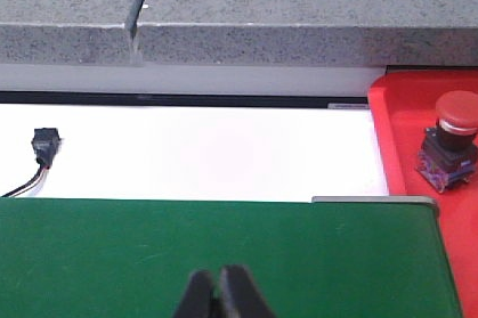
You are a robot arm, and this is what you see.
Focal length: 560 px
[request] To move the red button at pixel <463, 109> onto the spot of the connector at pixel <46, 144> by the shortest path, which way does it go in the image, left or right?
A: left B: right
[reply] A
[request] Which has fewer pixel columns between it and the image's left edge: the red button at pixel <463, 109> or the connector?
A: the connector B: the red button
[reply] A
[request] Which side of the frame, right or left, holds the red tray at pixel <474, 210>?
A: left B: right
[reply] B
